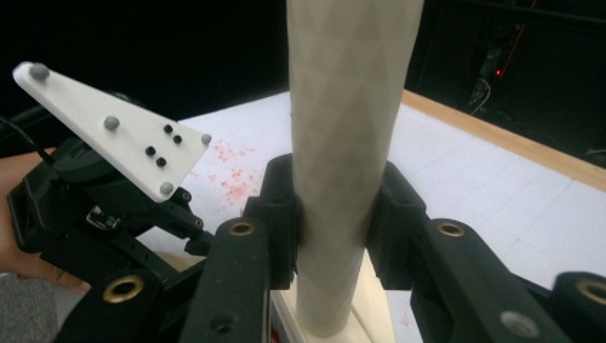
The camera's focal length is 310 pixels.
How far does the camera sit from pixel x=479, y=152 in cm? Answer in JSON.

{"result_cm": 40.4}

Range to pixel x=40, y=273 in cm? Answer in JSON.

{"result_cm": 17.2}

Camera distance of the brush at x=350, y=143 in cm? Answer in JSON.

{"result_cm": 6.8}

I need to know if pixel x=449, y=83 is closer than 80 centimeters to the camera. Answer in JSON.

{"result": false}

